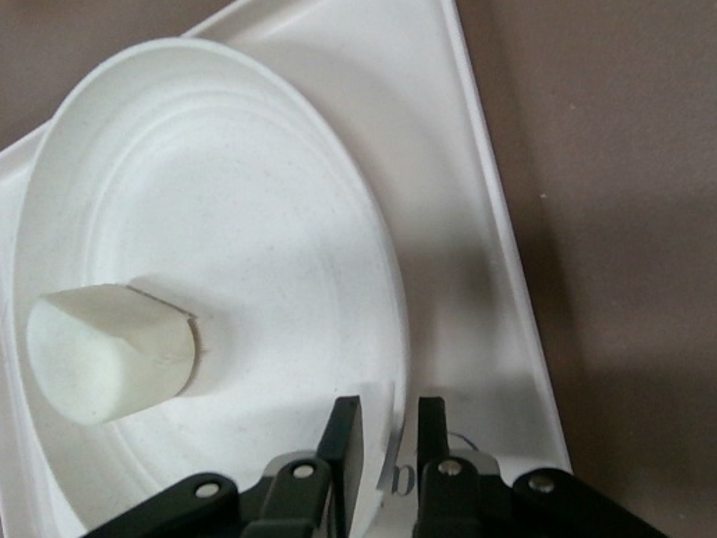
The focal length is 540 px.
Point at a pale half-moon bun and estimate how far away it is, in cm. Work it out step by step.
Location: (107, 352)
Endpoints: (31, 367), (196, 335)
Span in pixels = sqrt((196 - 31)**2 + (367 - 335)**2) = 168 px
Real span ~ 6.1 cm
Distance = focal length * real span / span in pixels = 540 * 6.1 / 168 = 19.6 cm
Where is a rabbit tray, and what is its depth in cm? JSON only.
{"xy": [434, 75], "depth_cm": 16.4}
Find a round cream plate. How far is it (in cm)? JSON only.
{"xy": [225, 189], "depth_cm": 20.4}
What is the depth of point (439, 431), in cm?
13.8
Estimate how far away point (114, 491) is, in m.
0.225
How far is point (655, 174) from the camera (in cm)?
14.0
